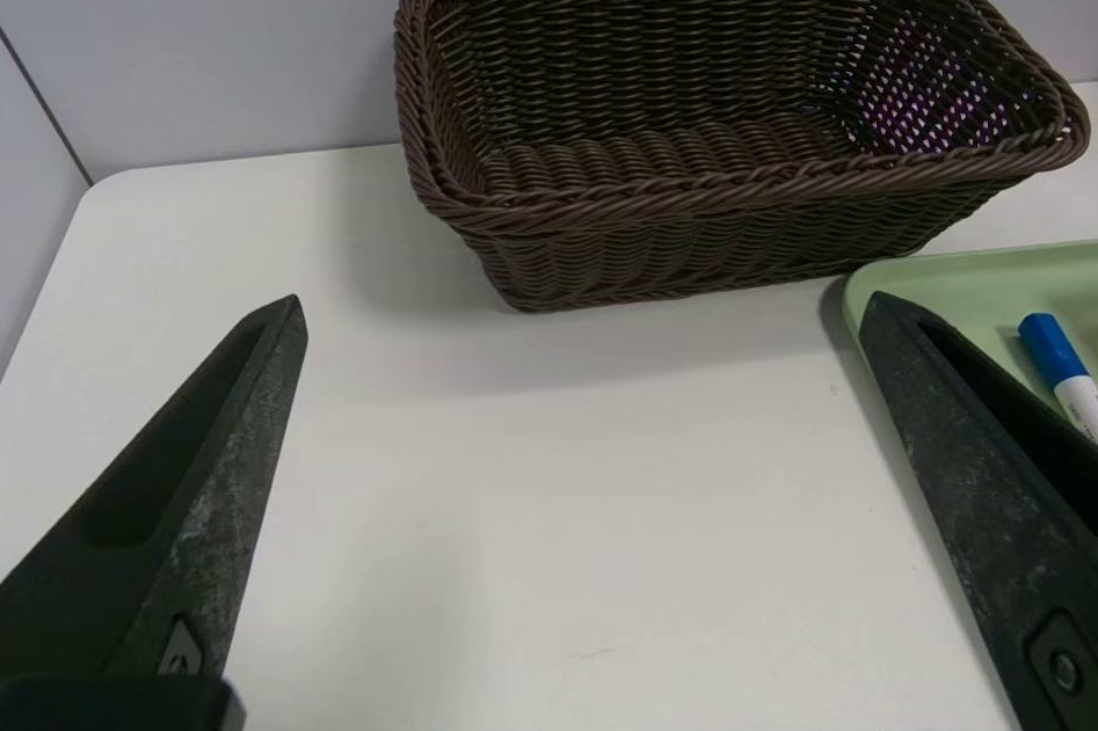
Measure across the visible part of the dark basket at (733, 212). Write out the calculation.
Physical span ≈ 29.5 cm
Edges: (405, 153), (1066, 82)
Apparent span = √((1066 − 405)² + (153 − 82)²) = 665 px
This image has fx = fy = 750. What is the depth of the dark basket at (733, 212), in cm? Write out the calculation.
Distance from the camera = focal length × physical span ÷ apparent span = 750 × 29.5 ÷ 665 = 33.3 cm
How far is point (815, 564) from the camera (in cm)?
29.9
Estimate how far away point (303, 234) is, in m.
0.44
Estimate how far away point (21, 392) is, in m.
0.37
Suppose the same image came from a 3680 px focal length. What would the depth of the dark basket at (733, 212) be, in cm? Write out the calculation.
Distance from the camera = focal length × physical span ÷ apparent span = 3680 × 29.5 ÷ 665 = 163.2 cm
